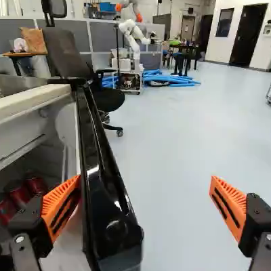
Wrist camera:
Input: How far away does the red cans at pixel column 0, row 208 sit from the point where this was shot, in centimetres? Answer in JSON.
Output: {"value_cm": 48.4}
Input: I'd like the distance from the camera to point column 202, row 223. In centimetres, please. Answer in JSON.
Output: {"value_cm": 90.6}
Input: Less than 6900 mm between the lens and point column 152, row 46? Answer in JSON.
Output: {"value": true}
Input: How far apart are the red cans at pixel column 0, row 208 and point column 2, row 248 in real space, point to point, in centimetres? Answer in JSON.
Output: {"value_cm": 51.0}
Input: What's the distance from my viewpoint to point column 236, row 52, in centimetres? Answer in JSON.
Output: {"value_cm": 621.7}
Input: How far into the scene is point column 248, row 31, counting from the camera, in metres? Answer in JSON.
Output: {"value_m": 5.717}
